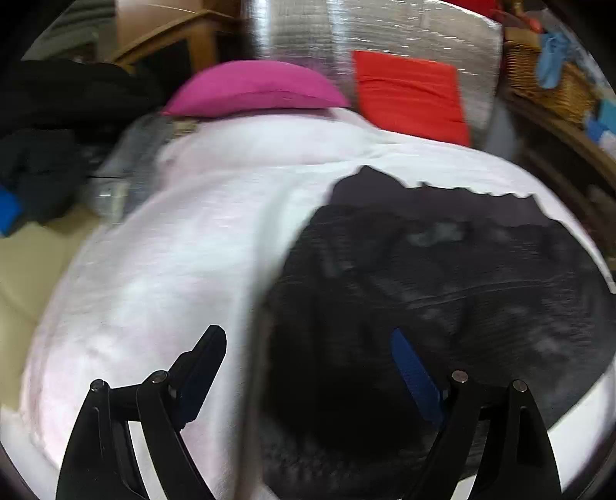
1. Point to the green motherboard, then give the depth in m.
No green motherboard in this image
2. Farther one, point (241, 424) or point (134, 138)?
point (134, 138)
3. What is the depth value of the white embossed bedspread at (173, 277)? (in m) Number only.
0.244
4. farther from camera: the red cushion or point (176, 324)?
red cushion
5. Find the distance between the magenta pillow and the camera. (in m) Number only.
0.370
